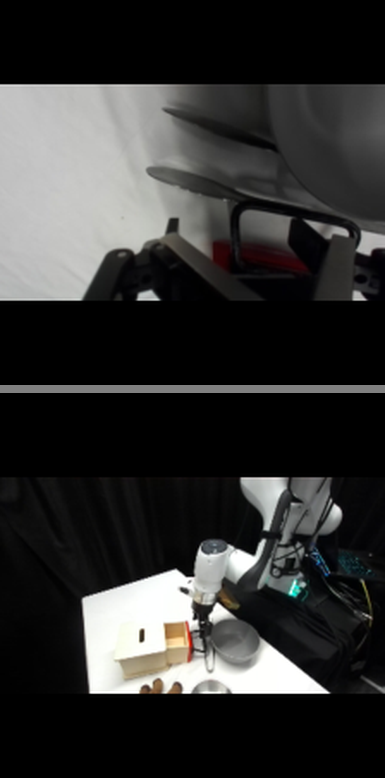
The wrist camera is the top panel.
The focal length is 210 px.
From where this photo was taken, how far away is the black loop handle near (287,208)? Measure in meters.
0.174m.
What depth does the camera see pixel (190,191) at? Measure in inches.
7.8in.
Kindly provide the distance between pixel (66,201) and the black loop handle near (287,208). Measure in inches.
8.6in.
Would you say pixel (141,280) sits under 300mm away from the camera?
Yes.
